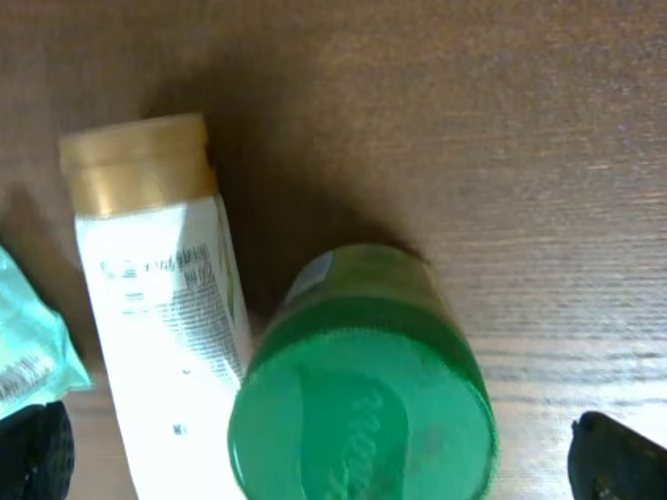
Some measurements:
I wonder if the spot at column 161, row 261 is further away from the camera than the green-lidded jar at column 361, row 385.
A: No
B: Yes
B: Yes

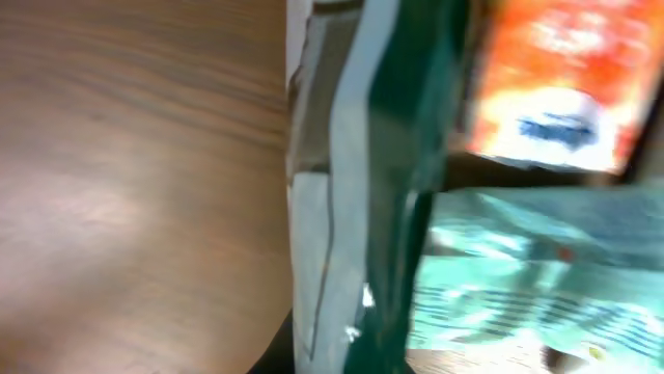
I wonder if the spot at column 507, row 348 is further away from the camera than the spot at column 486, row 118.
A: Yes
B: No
A: Yes

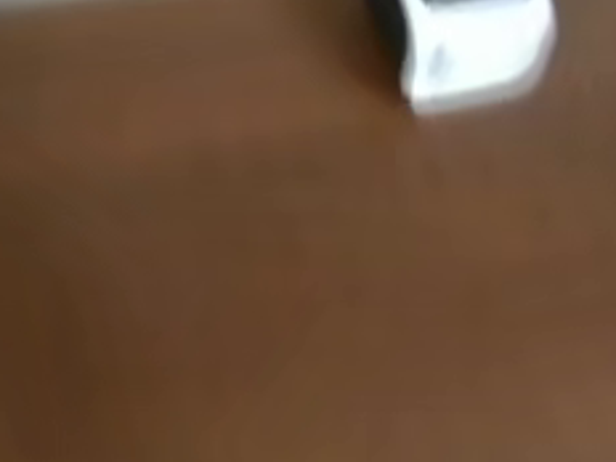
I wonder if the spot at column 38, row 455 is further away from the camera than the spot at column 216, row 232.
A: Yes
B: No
B: No

